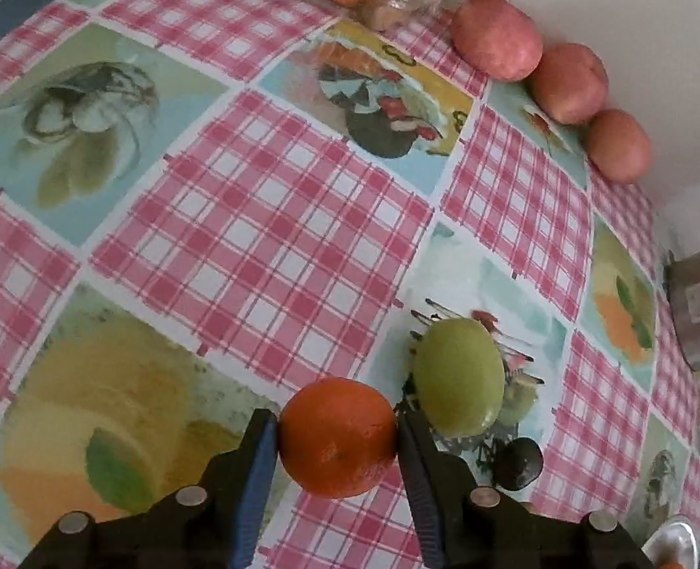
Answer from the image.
Which one is closer to the lens, the spot at (x=521, y=463) or the spot at (x=337, y=436), in this image? Answer: I'd say the spot at (x=337, y=436).
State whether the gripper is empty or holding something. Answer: Holding something
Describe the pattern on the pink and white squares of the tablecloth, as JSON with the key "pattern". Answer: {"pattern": "checked"}
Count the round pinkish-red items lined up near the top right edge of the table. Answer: There are three of them.
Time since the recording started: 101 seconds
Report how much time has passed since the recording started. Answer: 101 seconds
